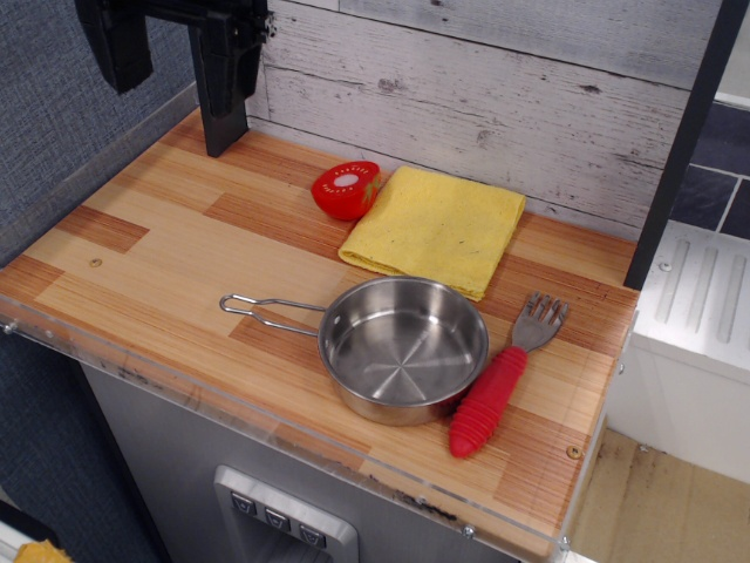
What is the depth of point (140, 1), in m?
0.306
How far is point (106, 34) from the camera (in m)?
0.314
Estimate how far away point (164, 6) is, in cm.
30.2
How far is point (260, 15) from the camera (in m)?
0.290
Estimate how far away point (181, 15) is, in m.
0.302
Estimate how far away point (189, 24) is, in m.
0.303
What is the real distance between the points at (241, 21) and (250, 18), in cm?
0.5
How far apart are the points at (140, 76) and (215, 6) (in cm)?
7.6
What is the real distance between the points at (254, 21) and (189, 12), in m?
0.032
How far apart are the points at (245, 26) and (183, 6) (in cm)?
3.0
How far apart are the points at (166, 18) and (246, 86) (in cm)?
4.4
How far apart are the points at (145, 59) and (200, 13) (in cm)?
6.0
